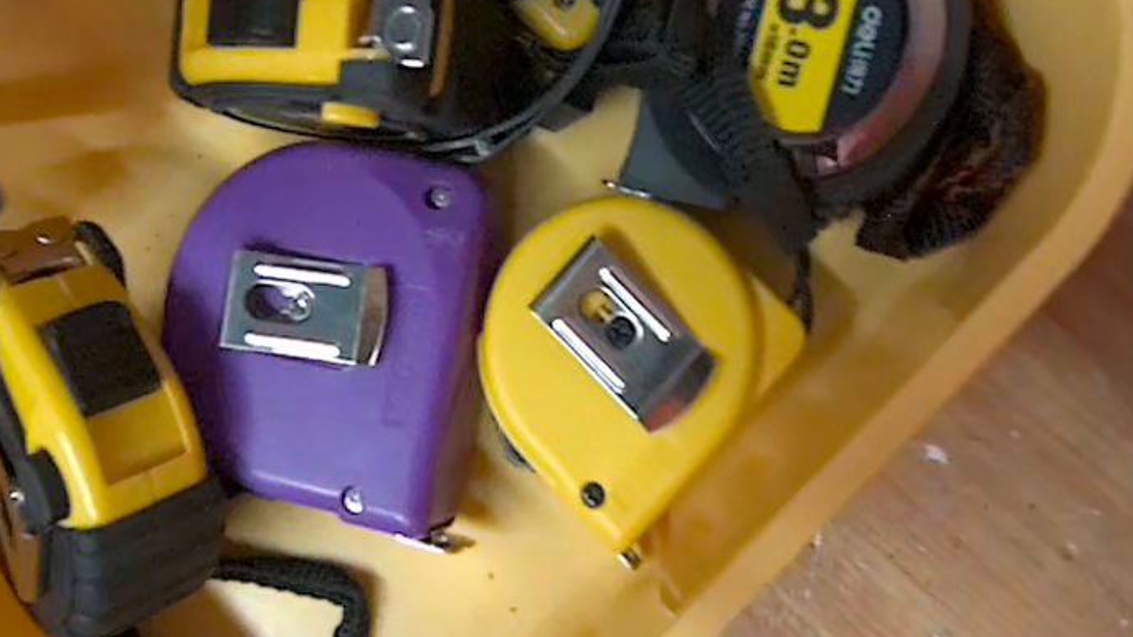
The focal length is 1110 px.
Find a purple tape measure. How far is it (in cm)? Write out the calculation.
Pixel: (334, 332)
Endpoints: (165, 308), (473, 355)
Span in the image = √((473 - 165)² + (355 - 308)²) = 312 px
True span ≈ 6.5 cm
Depth = focal length · true span / span in the image = 1110 · 6.5 / 312 = 23.1 cm
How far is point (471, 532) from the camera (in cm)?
24.0
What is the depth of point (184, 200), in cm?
26.0
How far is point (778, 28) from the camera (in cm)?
20.4
